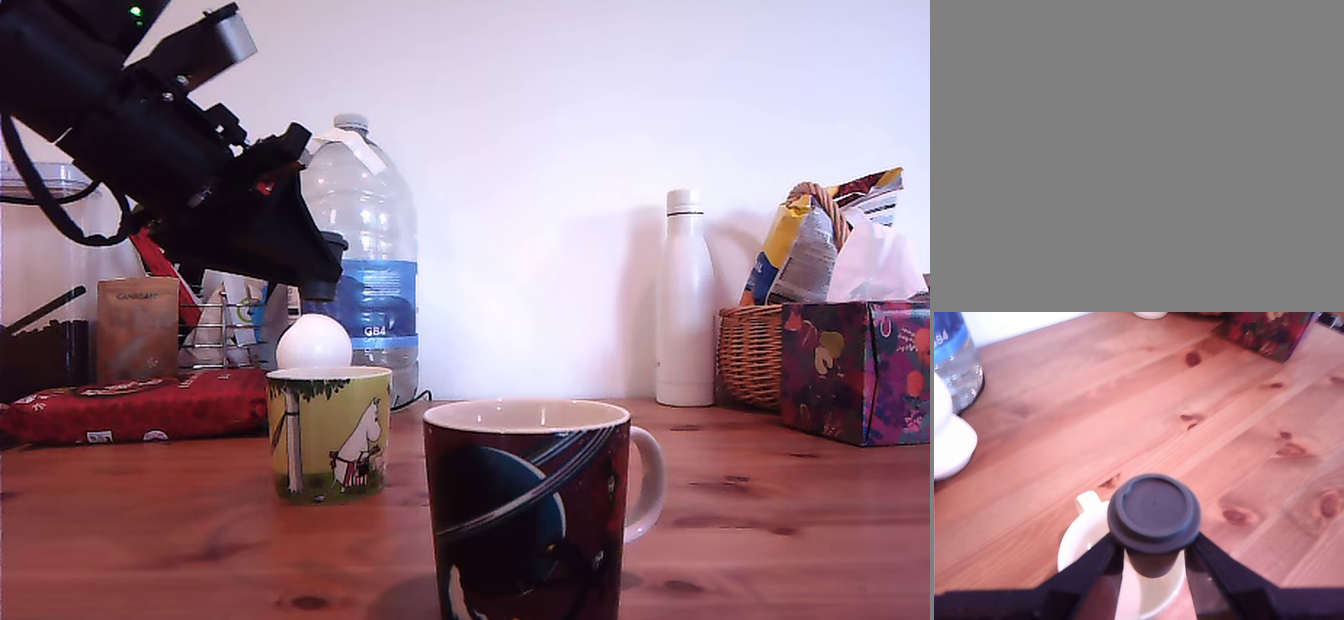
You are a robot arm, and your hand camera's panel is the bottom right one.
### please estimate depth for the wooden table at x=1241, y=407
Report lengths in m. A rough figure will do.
It's roughly 0.40 metres from the lens.

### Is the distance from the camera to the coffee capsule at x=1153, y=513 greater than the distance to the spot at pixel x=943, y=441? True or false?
False

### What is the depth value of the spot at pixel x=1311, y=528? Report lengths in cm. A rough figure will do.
30 centimetres from the camera.

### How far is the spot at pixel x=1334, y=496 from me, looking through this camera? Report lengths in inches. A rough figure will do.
It's 13 inches away.

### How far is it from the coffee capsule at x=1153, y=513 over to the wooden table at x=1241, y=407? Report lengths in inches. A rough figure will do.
13 inches

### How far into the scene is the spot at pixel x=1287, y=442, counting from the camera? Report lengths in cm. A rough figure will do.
I'd say 37 centimetres.

